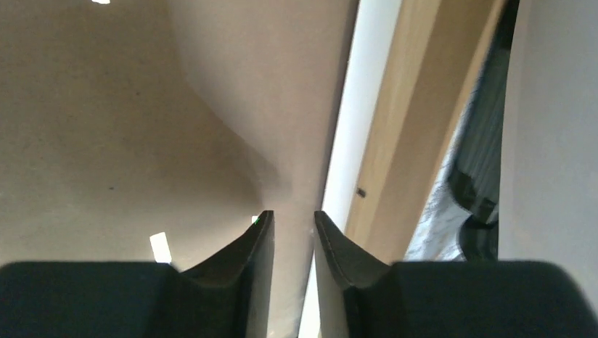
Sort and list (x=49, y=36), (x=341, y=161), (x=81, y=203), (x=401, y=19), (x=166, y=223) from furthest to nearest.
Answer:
(x=341, y=161)
(x=401, y=19)
(x=166, y=223)
(x=81, y=203)
(x=49, y=36)

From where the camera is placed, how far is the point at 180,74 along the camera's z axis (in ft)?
0.321

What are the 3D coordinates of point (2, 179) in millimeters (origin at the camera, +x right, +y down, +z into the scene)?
(-79, 3, 83)

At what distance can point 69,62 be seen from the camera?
3.13 inches

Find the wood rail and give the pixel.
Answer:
(397, 127)

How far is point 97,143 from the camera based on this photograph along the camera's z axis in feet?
0.304

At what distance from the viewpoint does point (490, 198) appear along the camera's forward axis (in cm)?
27.1

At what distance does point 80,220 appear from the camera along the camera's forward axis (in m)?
0.101

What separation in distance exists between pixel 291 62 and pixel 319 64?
0.048 ft

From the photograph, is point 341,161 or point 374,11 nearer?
point 374,11

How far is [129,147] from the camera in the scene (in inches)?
3.91

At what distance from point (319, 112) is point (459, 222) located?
1.192ft

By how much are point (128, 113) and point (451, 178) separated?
28.6 centimetres

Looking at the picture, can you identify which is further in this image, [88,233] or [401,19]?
[401,19]

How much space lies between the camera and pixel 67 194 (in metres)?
0.094

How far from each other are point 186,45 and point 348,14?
0.224 ft

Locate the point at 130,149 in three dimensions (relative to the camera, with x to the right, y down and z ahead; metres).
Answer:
(-0.054, -0.006, 0.100)

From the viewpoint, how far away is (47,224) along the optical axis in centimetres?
9.5
